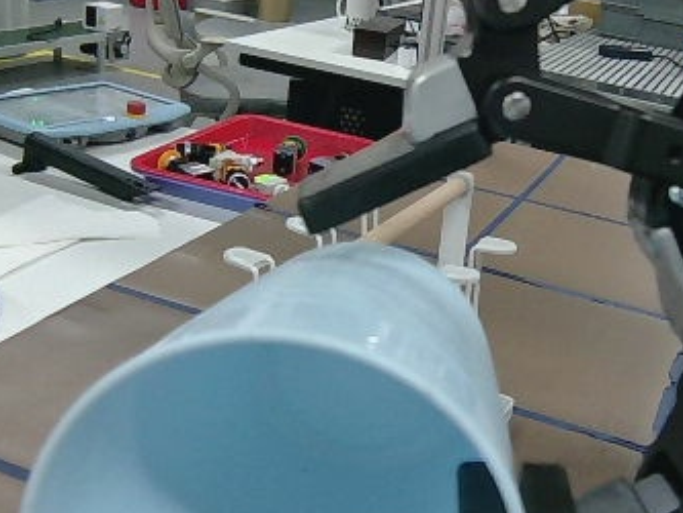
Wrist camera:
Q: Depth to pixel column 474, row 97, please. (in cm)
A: approximately 16.9 cm
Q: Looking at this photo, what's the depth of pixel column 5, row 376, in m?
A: approximately 0.716 m
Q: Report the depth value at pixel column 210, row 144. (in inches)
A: approximately 55.6 in
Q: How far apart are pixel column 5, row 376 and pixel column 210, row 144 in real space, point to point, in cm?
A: approximately 74.1 cm
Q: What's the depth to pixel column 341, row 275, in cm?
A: approximately 18.2 cm
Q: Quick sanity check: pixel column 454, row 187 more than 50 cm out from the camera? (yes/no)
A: yes
